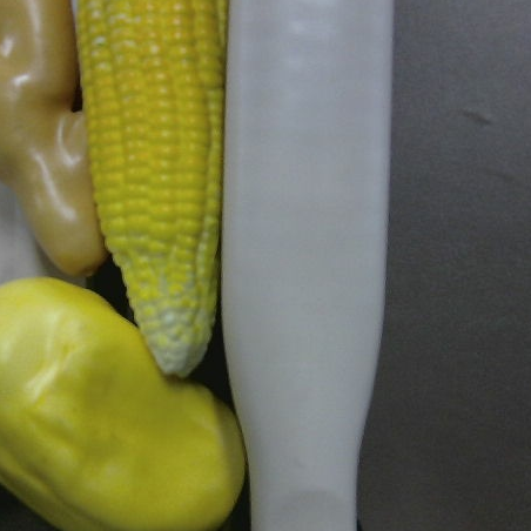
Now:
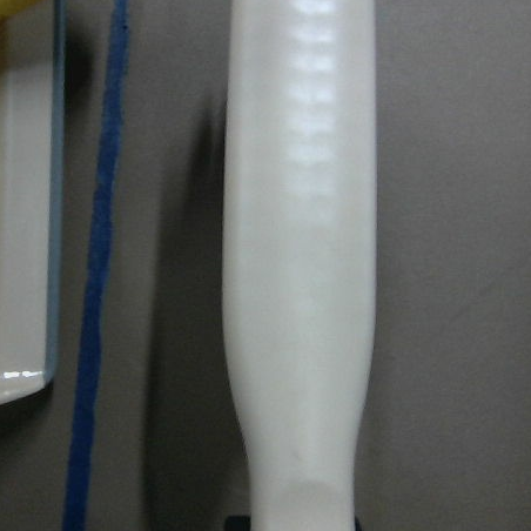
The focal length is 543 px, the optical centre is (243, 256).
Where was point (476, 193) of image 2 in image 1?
out of view
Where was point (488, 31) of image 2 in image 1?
out of view
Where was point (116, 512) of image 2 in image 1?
out of view
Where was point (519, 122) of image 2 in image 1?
out of view
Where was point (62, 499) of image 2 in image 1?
out of view
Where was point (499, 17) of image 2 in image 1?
out of view
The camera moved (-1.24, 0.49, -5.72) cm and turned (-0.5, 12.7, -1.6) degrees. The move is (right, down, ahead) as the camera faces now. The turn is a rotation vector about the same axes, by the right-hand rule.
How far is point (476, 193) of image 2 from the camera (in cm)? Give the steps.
Match in image 1: out of view, so can't triangulate
Depth by eye ≈ 24.0 cm
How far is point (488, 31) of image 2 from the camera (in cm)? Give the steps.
Match in image 1: out of view, so can't triangulate
Depth by eye ≈ 24.3 cm
